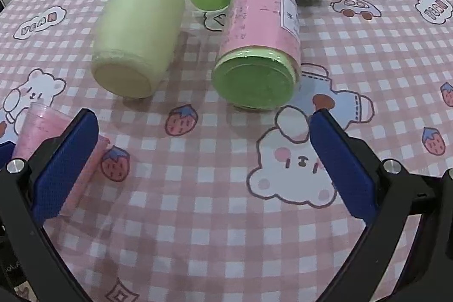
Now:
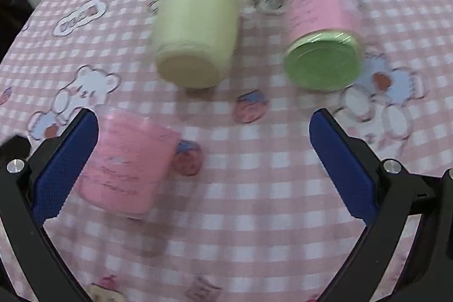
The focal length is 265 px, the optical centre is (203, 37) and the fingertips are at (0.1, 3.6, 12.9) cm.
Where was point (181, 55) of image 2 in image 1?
[112, 63]
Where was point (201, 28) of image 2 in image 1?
[135, 38]
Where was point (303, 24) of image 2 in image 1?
[234, 40]
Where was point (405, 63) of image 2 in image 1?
[352, 86]
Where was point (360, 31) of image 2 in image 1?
[304, 51]
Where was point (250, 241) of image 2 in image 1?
[170, 251]
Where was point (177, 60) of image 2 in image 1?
[110, 68]
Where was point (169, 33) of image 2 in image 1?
[105, 41]
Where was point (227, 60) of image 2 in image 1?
[161, 73]
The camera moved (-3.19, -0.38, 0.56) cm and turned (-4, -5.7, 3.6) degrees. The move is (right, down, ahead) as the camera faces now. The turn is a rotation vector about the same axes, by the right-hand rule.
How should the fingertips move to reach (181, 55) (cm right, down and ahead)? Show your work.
In image 1: (112, 63)
Lens distortion: too large to triangulate
Depth ≈ 19.5 cm
Right of the camera = (x - centre x) × depth / focal length = (181 - 203) × 19.5 / 265 = -1.6 cm
Down from the camera = (y - centre y) × depth / focal length = (55 - 37) × 19.5 / 265 = 1.3 cm
Offset = (right, down, depth) - fingertips = (-1.6, 1.3, 19.5) - (0.1, 3.6, 12.9) = (-1.7, -2.3, 6.6) cm
Between the fingers? no
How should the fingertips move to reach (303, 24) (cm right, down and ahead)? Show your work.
In image 1: (234, 40)
Lens distortion: too large to triangulate
Depth ≈ 18.1 cm
Right of the camera ≈ 7.2 cm
Down from the camera ≈ -0.9 cm
Offset = (right, down, depth) - fingertips = (7.2, -0.9, 18.1) - (0.1, 3.6, 12.9) = (7.1, -4.5, 5.2) cm
Between the fingers? no
